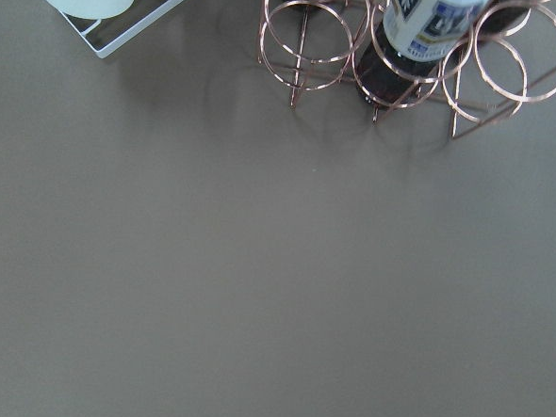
the tea at (432, 15) distance from viewpoint:
30.8 centimetres
lens-to-spot at (158, 118) distance:
44.5 centimetres
Distance (the tea at (432, 15), the spot at (149, 263)):
32.5 centimetres
